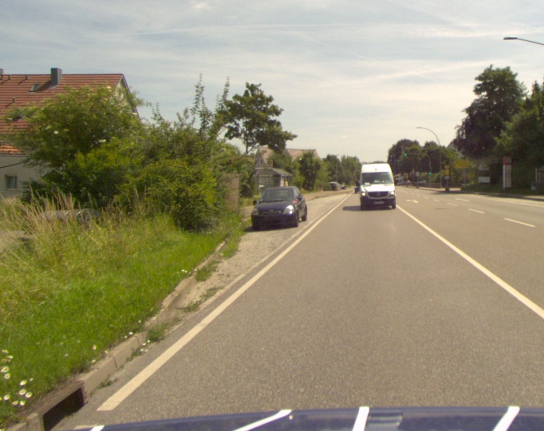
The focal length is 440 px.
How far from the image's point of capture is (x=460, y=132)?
4847 centimetres

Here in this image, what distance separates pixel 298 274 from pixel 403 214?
44.0 feet

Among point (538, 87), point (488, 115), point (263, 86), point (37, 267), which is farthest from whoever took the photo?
point (488, 115)

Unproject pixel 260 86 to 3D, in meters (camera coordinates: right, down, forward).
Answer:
(-0.49, -8.66, 29.98)

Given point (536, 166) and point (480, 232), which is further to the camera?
point (536, 166)

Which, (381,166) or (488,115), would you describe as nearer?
(381,166)

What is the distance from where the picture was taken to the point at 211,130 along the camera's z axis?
45.4ft

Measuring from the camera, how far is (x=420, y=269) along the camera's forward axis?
26.0 ft

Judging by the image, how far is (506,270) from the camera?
729 cm

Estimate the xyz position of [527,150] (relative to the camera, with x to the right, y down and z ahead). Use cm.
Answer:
(2279, -566, 3544)

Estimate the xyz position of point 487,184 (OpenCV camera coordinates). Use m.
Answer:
(25.43, -3.50, 47.78)

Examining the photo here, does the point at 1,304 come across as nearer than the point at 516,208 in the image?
Yes

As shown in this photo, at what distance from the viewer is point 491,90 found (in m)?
45.4

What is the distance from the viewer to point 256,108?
30014 mm

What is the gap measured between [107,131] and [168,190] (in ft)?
17.3

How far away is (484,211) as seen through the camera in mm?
19904

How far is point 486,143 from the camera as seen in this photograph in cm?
4771

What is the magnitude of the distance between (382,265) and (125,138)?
35.5ft

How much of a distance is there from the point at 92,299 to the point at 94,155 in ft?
31.9

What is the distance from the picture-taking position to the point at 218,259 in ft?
35.2

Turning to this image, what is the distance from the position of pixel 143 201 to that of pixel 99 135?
18.8 feet

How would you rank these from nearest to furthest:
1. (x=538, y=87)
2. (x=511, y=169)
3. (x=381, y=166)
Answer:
(x=381, y=166) → (x=538, y=87) → (x=511, y=169)

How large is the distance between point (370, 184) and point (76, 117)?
1492 centimetres
